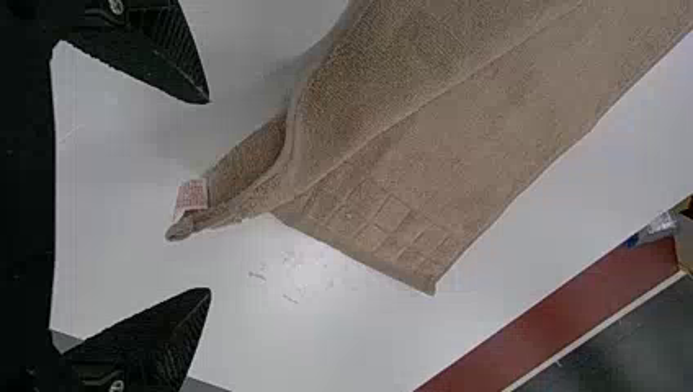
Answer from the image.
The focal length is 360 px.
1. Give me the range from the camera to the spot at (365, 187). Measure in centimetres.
Approx. 28.9 centimetres
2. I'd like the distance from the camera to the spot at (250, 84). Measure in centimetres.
Approx. 22.9 centimetres
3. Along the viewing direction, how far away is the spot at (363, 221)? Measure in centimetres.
Approx. 30.6 centimetres
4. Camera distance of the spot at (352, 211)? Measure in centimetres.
Approx. 29.7 centimetres
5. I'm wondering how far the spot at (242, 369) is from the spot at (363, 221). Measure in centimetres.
Approx. 21.4 centimetres
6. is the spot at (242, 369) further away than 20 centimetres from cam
Yes
